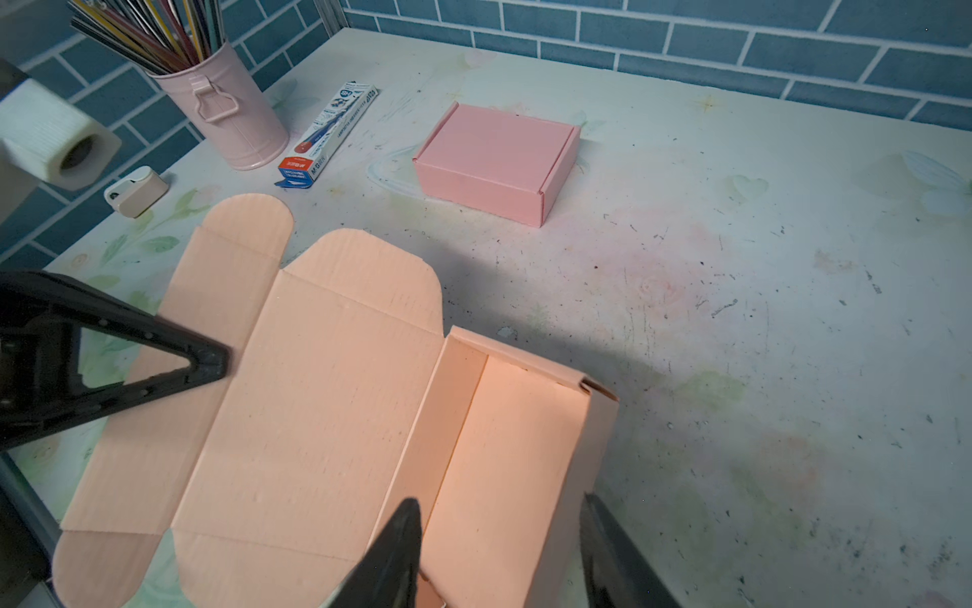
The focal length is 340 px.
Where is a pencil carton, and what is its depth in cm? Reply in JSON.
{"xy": [332, 125], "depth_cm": 47.4}
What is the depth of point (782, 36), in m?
0.397
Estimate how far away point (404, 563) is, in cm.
7.7
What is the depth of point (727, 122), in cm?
40.3
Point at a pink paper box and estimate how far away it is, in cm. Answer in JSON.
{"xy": [494, 161], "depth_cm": 35.5}
